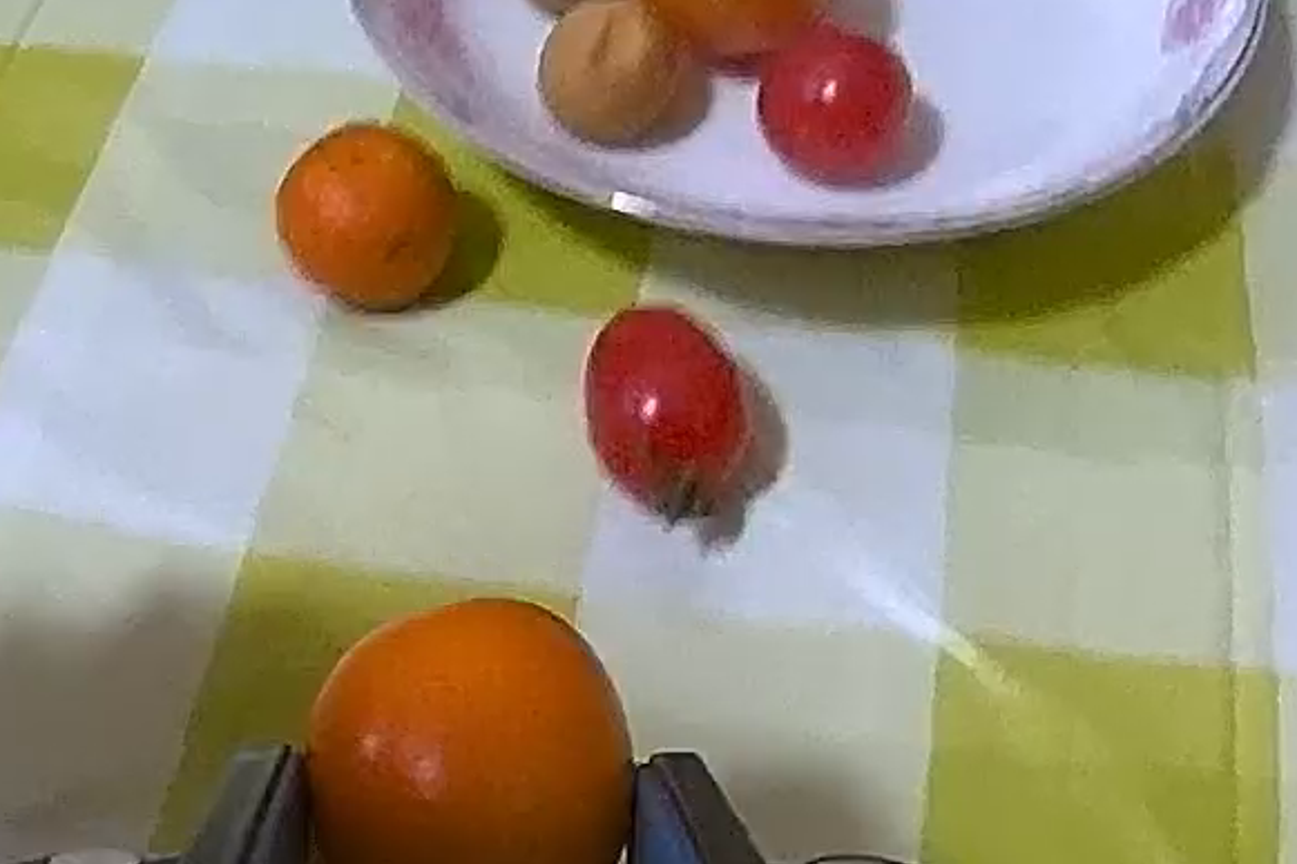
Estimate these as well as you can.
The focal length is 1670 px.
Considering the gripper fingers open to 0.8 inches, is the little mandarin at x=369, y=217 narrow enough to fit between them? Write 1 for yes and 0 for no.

0

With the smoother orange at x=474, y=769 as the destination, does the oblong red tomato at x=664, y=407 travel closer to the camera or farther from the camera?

Closer.

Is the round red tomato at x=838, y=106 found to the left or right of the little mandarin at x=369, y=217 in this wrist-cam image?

Right.

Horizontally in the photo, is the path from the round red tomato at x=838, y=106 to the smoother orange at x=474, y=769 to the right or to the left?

Left.

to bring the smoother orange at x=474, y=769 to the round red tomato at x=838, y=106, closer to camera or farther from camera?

Farther.

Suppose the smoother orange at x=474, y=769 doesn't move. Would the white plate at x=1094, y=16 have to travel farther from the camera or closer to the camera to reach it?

Closer.

